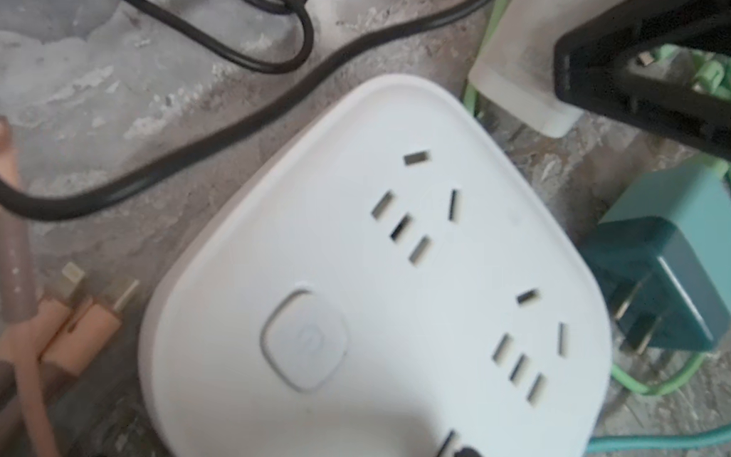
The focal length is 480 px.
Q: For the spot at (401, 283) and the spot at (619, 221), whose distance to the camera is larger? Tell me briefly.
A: That's the spot at (619, 221).
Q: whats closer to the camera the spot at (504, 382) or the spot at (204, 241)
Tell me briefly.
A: Should be the spot at (204, 241).
